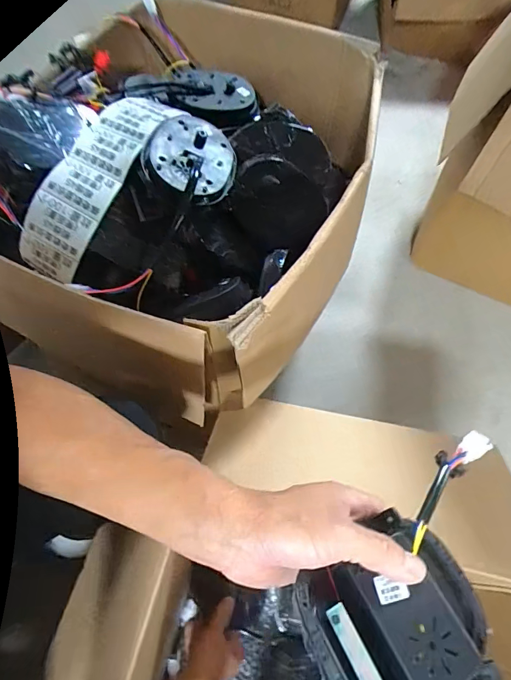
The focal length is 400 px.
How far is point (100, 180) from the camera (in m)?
0.52
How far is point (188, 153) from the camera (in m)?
0.53
